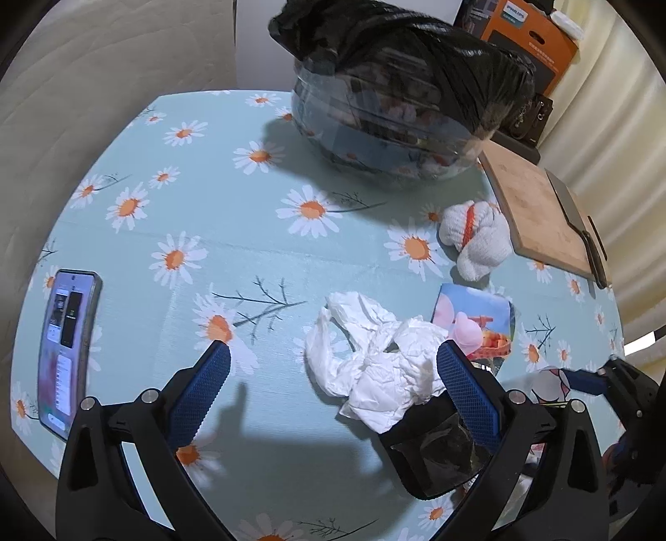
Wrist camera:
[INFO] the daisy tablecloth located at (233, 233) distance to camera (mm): 209
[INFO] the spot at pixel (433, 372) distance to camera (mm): 125
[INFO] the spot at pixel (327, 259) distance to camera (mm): 212
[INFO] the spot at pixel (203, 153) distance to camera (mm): 251
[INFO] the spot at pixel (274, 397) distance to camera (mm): 157
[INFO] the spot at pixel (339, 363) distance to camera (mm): 163
